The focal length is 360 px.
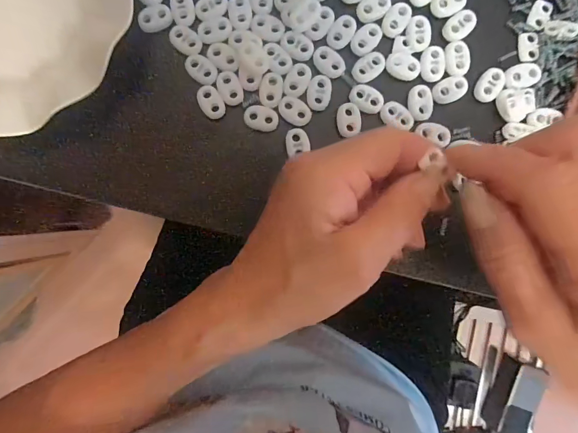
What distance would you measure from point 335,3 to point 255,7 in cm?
5.2

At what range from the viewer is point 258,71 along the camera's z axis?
23.0cm

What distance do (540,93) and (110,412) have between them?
1.088 feet

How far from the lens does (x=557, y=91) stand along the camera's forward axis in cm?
25.1

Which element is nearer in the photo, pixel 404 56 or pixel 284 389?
pixel 404 56

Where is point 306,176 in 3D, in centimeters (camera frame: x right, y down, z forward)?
(0.7, -1.8, 15.8)

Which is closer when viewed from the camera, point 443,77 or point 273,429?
point 273,429

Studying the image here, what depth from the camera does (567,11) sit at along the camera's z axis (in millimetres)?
254

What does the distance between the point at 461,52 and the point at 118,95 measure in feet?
0.731

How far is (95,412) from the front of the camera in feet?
0.644

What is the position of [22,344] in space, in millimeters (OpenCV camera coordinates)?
(-674, 323, 863)

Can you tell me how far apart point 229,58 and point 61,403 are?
230 mm

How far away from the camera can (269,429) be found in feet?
0.711

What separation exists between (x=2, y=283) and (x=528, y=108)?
3.232 ft

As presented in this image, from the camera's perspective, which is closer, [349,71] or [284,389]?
[349,71]

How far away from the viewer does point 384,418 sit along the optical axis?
289 mm

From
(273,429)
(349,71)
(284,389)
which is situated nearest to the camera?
(273,429)

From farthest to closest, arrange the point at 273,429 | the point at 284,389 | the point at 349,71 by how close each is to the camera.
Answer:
1. the point at 284,389
2. the point at 349,71
3. the point at 273,429

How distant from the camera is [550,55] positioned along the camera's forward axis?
252 mm

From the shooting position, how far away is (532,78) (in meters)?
0.247

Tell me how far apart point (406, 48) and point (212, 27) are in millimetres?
128

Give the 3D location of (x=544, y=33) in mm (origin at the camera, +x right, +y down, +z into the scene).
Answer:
(167, -120, 252)

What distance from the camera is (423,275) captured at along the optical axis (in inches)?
9.45
